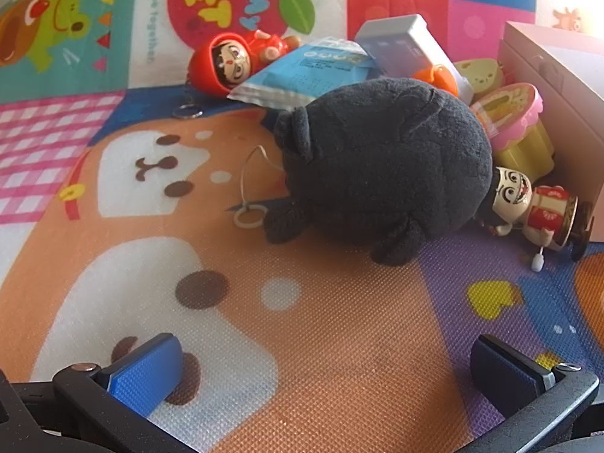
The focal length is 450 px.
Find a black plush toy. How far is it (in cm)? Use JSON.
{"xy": [384, 164], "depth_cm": 15.9}
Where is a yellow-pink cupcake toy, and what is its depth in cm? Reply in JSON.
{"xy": [519, 121], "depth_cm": 19.6}
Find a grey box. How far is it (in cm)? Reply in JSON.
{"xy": [398, 43], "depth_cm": 24.5}
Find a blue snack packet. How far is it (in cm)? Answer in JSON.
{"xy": [305, 73], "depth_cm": 27.2}
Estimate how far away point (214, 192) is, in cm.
23.8
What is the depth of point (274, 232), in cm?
21.2
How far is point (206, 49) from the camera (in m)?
0.305
